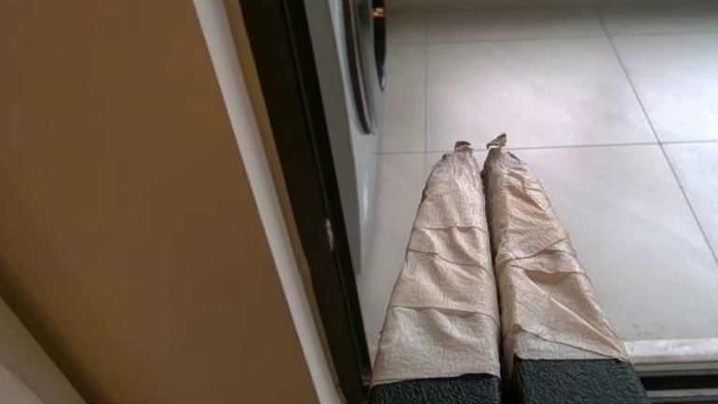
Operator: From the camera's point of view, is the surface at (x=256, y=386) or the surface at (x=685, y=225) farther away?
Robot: the surface at (x=685, y=225)
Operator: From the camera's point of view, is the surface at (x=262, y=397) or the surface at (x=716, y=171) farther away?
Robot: the surface at (x=716, y=171)
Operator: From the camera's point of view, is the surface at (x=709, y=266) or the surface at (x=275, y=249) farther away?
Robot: the surface at (x=709, y=266)
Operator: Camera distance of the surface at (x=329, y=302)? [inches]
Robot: 30.7 inches
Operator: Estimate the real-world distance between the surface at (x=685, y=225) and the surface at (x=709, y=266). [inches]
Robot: 5.1 inches
